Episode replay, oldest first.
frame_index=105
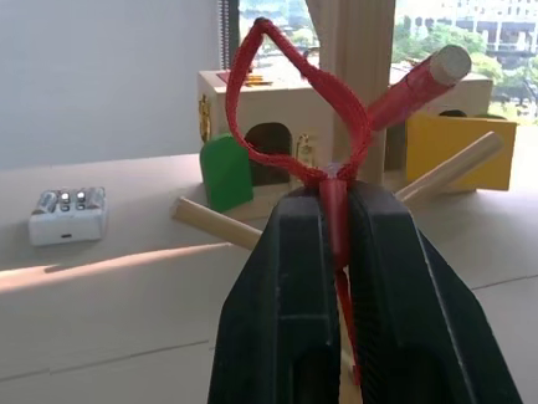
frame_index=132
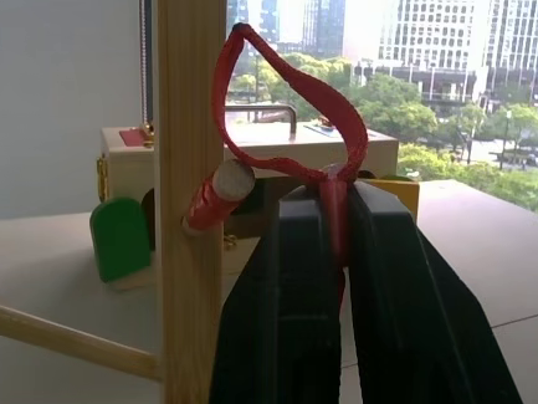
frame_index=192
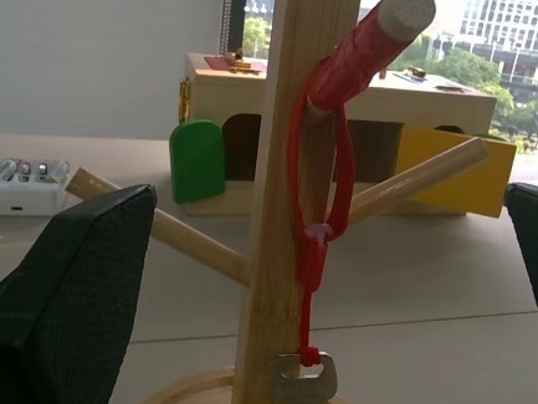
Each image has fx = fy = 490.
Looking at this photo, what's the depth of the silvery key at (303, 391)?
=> Around 17.4 centimeters.
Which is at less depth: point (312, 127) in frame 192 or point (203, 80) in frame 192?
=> Point (312, 127) in frame 192.
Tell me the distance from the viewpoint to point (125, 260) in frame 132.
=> Around 43.9 centimeters.
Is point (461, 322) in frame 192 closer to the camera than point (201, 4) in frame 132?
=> No.
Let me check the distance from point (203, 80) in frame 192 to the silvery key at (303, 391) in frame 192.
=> Around 30.6 centimeters.
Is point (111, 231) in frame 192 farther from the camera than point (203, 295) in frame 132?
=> No.
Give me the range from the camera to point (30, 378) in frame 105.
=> Around 29.9 centimeters.
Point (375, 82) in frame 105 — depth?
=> Around 14.4 centimeters.
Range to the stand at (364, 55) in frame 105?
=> Around 14.1 centimeters.
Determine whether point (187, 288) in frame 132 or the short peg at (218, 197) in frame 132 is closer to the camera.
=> The short peg at (218, 197) in frame 132.
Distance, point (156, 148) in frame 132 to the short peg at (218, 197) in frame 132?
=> Around 3.6 centimeters.
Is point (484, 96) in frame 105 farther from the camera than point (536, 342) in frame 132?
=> Yes.
